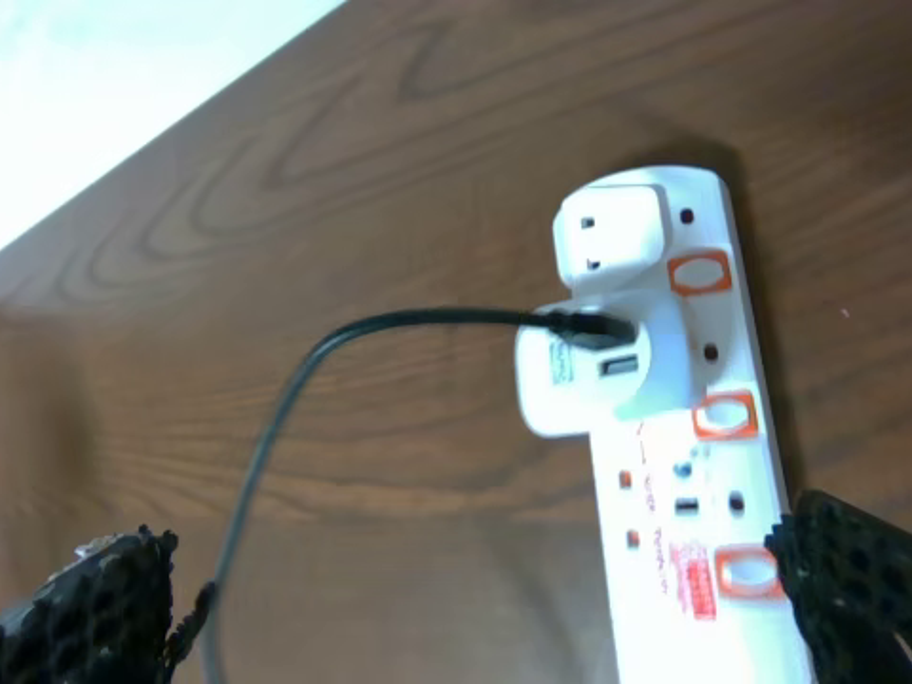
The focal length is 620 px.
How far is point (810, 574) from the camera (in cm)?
7.9
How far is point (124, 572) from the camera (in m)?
0.086
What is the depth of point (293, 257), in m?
0.429
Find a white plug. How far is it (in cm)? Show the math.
Pixel: (612, 225)
Endpoints: (556, 240), (668, 235)
Apparent span = √((668 - 556)² + (240 - 235)²) = 112 px
Real span ≈ 4.7 cm
Distance = focal length × real span / apparent span = 620 × 4.7 / 112 = 26.0 cm
